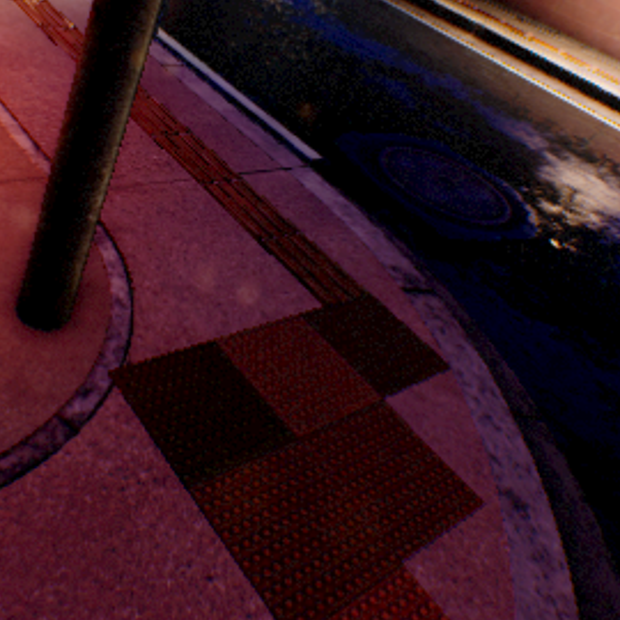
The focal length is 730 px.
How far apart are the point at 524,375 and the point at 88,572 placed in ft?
8.66

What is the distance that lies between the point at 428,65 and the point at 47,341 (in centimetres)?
676

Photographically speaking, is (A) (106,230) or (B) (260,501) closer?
(B) (260,501)

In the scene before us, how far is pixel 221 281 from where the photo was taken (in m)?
3.30

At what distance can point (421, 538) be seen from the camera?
8.81 feet

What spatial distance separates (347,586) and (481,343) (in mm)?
2003

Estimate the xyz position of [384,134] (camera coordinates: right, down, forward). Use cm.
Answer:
(59, -147, 607)

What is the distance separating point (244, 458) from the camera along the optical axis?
2.60 meters

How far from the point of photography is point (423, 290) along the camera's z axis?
393 cm

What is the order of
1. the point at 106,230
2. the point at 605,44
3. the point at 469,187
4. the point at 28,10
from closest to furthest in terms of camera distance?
the point at 106,230, the point at 28,10, the point at 469,187, the point at 605,44

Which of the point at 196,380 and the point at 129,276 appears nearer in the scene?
the point at 196,380

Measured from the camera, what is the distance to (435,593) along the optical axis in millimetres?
2555

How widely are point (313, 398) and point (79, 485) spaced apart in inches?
39.8

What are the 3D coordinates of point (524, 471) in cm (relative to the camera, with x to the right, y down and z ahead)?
(78, 57, 317)

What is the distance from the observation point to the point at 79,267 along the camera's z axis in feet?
8.30

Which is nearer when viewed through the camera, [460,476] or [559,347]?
[460,476]

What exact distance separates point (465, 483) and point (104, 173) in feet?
5.63

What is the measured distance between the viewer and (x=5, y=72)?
399 centimetres

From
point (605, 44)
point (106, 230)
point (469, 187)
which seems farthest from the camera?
point (605, 44)

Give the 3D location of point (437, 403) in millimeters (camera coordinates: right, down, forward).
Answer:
(486, 339, 3271)

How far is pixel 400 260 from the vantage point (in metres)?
4.08

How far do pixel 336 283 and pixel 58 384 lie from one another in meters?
1.56

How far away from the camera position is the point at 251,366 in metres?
2.96
